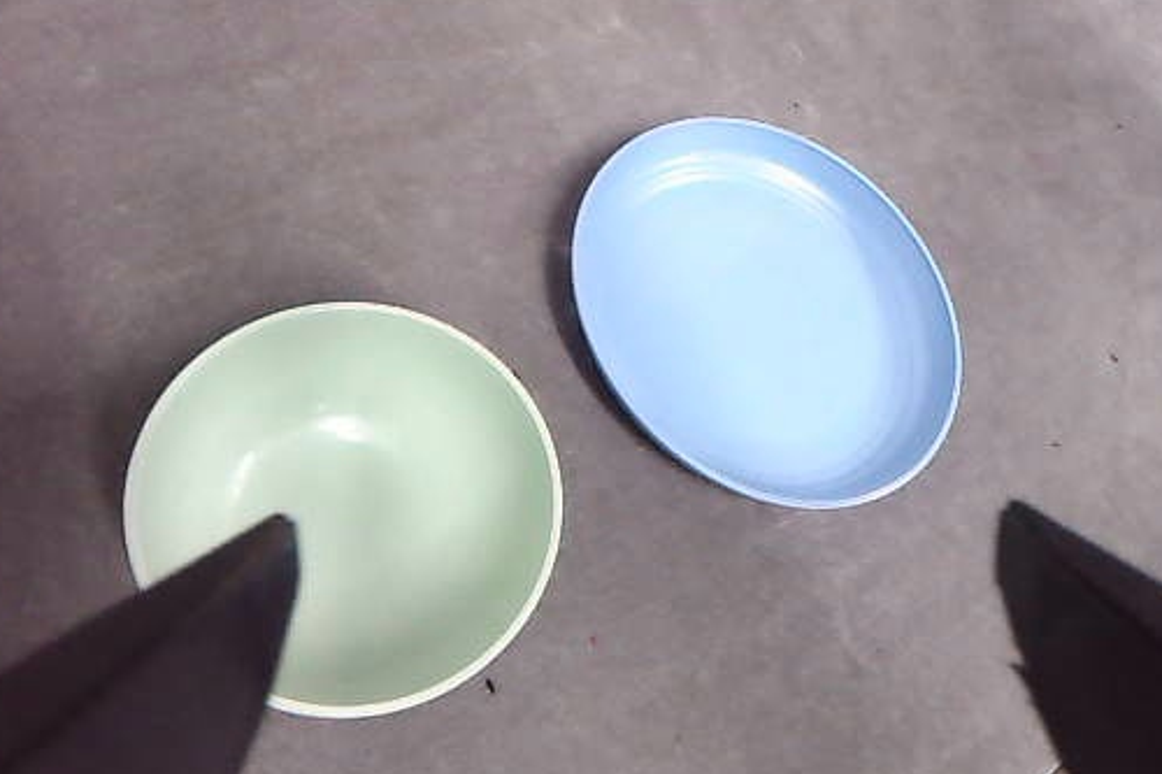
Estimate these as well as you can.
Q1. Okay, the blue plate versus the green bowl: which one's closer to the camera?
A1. green bowl

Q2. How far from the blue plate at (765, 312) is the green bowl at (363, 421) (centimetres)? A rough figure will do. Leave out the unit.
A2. 20

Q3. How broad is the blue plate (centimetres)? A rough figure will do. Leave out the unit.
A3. 20

